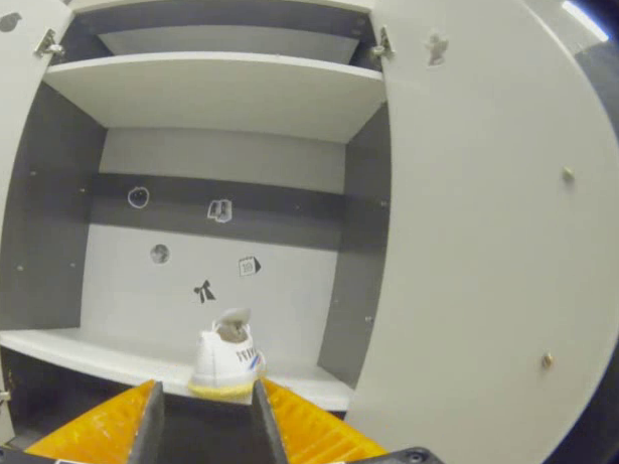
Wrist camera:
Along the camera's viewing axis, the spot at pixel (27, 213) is 0.335 m out.
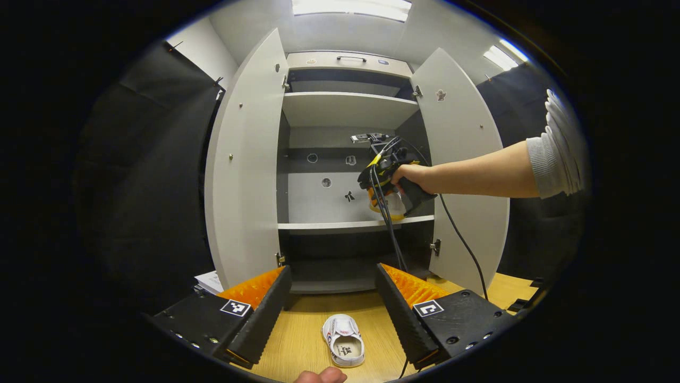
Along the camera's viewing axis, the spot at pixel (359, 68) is 0.455 m out.
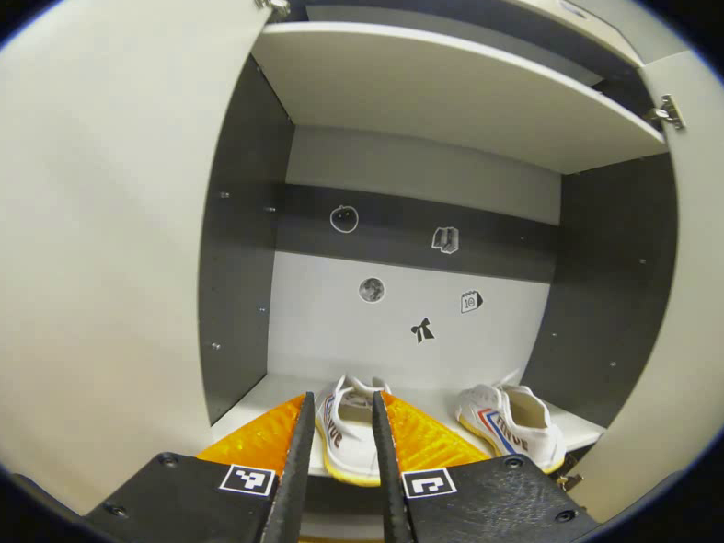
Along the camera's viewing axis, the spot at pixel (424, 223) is 0.422 m out.
